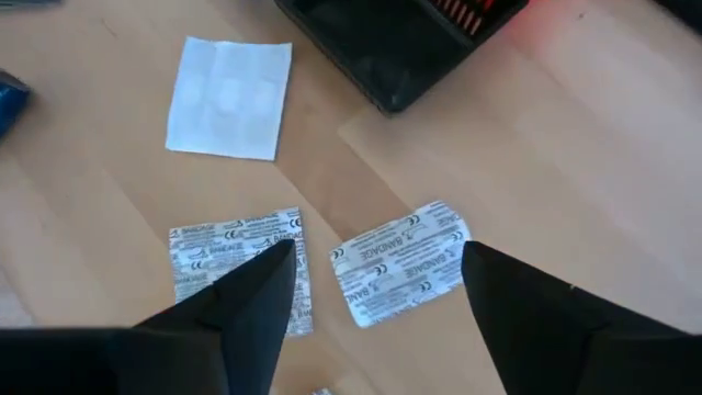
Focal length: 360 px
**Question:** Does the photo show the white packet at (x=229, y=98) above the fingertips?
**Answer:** yes

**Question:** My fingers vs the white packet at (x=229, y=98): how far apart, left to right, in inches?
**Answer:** 3.9 inches left

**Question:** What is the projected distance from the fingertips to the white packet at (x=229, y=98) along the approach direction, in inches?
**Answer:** 6.8 inches

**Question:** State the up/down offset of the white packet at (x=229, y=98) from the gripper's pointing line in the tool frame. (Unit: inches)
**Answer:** 1.2 inches up

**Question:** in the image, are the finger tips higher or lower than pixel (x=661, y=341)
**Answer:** higher

